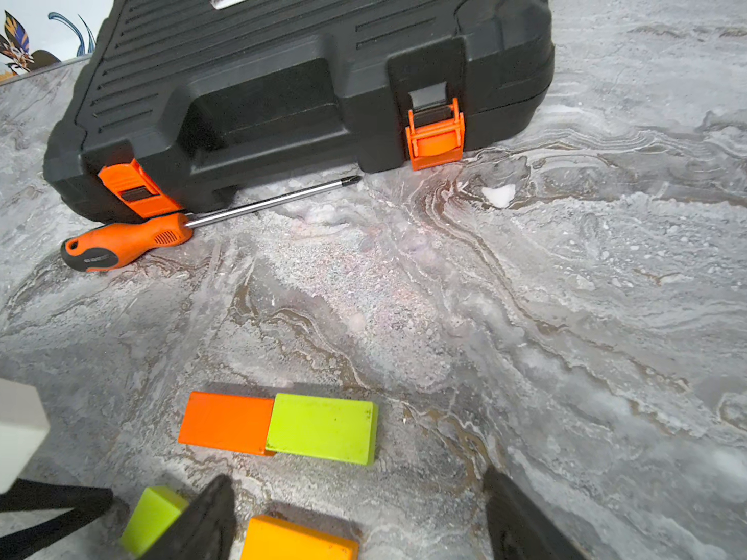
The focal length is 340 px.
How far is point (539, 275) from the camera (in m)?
0.206
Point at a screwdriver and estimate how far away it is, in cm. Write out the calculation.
Pixel: (113, 245)
Endpoints: (63, 260), (359, 175)
Apparent size = sqrt((359 - 63)**2 + (260 - 175)**2) = 308 px
True size ~ 25.2 cm
Depth = focal length * true size / apparent size = 340 * 25.2 / 308 = 27.8 cm
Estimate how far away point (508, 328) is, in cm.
19.9
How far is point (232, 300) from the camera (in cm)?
25.8
